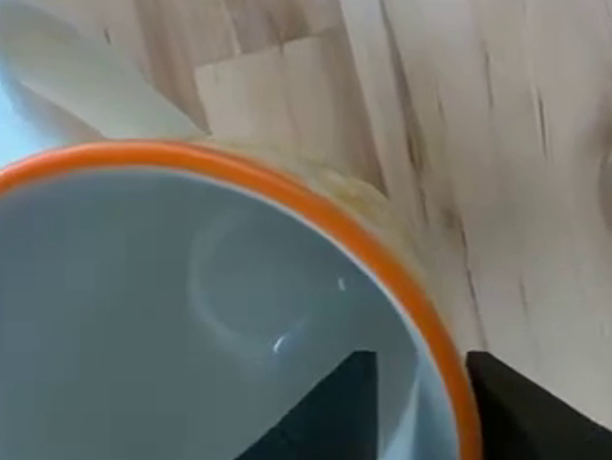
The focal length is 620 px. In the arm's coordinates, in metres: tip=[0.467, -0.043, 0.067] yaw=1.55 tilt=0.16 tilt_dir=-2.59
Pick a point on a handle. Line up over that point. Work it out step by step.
Handle: pixel (10, 88)
Spot straight below the gripper: (430, 286)
Error right in the picture ≈ -0.057 m
Error up in the picture ≈ 0.050 m
Picture right, in the arm's axes = (cos(yaw), sin(yaw)) = (cos(1.55), sin(1.55)) = (0.021, 1.000)
Picture up, in the arm's axes = (-sin(yaw), cos(yaw)) = (-1.000, 0.021)
Move = error right × picture right + error up × picture up = -0.057 × (0.021, 1.000) + 0.050 × (-1.000, 0.021) = (-0.051, -0.056) m
New position = tip + move = (0.467, -0.043) + (-0.051, -0.056) = (0.416, -0.099) m
Length of the move = √((-0.051)² + (-0.056)²) = 0.076 m
Lined up already (within 0.02 m)? 0.076 ≥ 0.02, so no
